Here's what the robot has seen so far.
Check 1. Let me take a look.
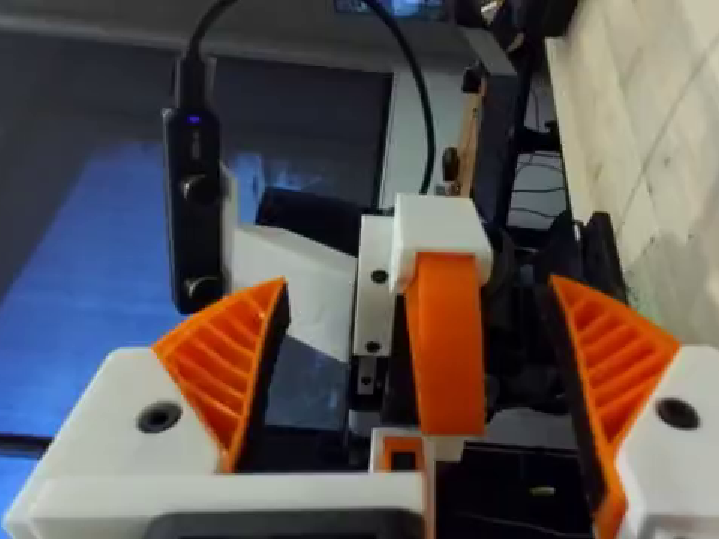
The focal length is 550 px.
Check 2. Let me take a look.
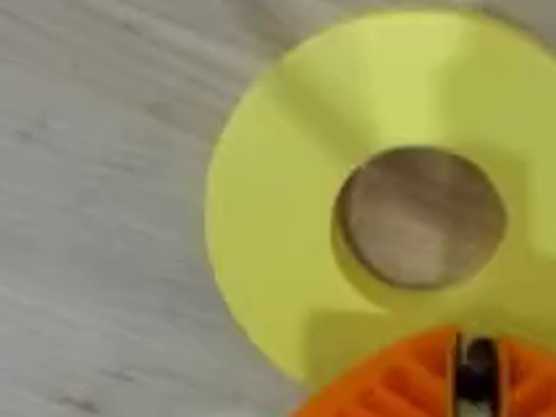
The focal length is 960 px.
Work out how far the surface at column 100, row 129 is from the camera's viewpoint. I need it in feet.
roughly 0.7 feet
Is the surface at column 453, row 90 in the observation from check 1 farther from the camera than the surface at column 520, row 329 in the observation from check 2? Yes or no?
yes
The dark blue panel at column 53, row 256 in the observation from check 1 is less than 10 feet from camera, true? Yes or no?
yes
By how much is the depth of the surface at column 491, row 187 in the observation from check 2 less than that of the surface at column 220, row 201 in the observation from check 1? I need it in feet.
0.4 feet
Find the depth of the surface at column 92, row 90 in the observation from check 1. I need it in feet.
roughly 9.3 feet
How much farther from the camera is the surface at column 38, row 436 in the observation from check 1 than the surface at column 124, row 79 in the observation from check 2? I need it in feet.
6.2 feet
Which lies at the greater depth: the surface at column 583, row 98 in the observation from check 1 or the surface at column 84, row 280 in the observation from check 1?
the surface at column 84, row 280 in the observation from check 1
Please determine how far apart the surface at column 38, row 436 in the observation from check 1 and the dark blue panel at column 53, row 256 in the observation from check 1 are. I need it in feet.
roughly 2.5 feet
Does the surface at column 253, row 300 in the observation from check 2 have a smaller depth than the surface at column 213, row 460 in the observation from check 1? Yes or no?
no
